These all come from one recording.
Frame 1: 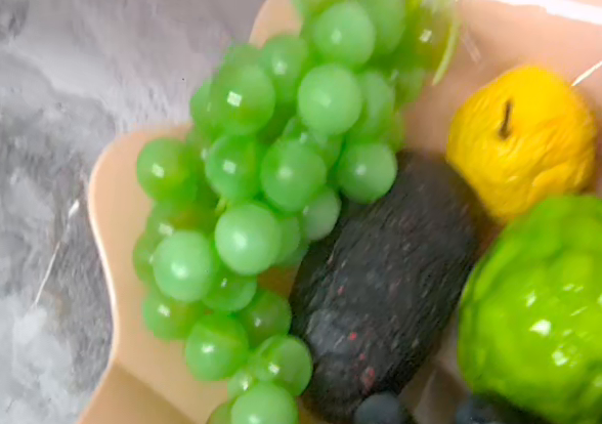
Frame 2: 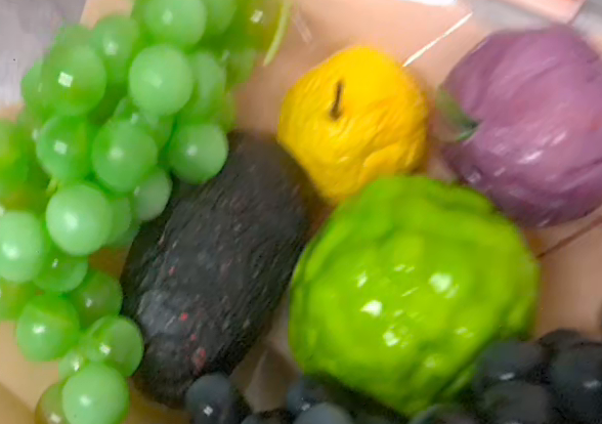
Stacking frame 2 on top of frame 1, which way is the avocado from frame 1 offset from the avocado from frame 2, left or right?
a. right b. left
a
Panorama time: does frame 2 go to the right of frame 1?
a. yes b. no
a
